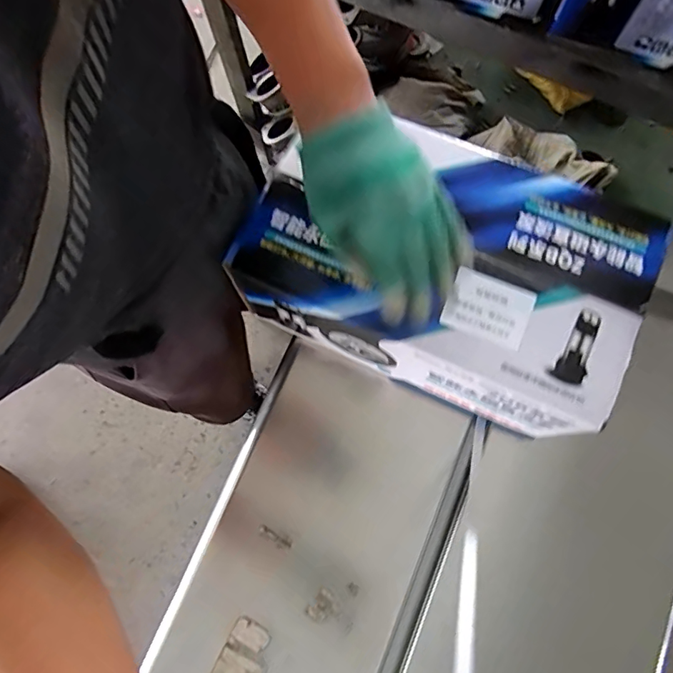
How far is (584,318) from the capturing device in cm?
47.7

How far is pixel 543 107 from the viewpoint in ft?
5.196

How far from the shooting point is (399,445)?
3.640 ft

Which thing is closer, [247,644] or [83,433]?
[247,644]

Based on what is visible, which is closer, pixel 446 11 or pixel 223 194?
pixel 223 194

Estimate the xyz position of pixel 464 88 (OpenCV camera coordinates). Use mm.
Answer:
(390, -757, 1522)

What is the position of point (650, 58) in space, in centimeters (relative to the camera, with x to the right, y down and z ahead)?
(43.0, -38.1, 68.3)

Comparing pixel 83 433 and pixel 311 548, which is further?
pixel 83 433

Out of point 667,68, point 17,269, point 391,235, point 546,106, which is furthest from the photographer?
point 546,106

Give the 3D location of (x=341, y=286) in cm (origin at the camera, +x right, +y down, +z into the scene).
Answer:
(0.5, -5.0, 49.1)

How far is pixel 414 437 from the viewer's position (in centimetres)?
109.8

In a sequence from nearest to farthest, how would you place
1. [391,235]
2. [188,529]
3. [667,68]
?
[391,235] → [667,68] → [188,529]

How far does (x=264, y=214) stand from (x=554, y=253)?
29.5 cm

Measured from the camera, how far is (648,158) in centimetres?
160.1

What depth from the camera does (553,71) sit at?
0.741 metres

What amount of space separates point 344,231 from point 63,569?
0.300 meters

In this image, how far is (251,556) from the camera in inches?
33.35

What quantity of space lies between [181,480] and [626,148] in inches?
67.66

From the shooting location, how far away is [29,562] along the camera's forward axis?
1.056ft

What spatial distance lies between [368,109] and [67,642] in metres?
0.396

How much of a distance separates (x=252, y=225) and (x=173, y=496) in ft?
3.339

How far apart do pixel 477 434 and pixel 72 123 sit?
1.716ft

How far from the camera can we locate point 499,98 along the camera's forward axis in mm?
1632
